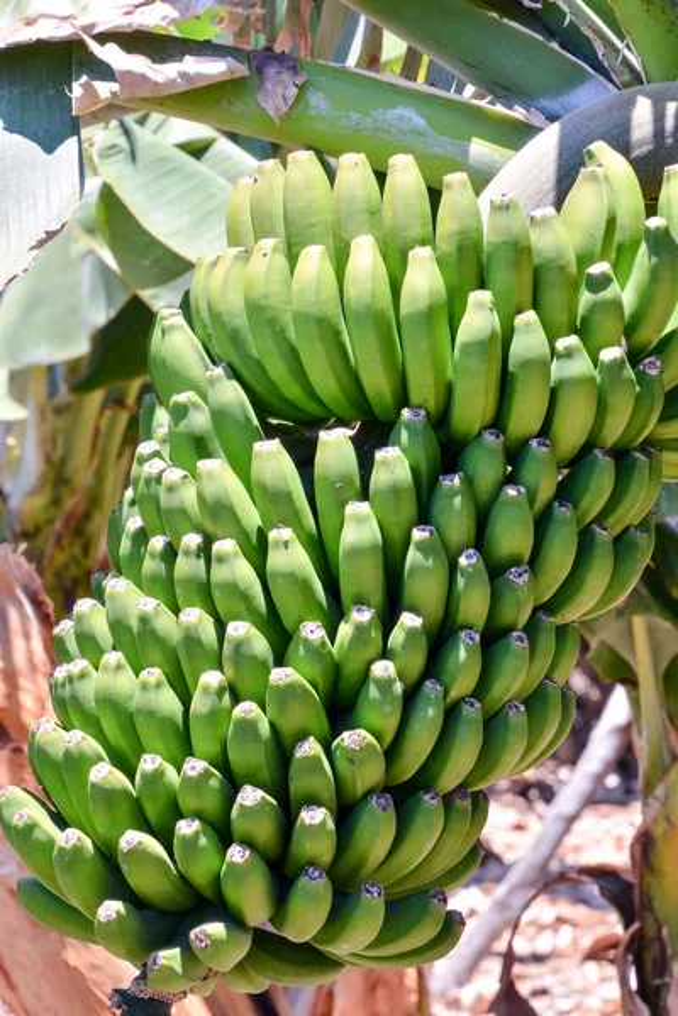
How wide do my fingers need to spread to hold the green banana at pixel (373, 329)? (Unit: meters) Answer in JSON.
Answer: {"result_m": 0.04}
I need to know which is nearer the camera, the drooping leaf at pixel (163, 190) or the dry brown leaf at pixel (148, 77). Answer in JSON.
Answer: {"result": "dry brown leaf"}
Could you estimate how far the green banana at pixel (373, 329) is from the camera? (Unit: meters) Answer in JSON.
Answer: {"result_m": 1.38}
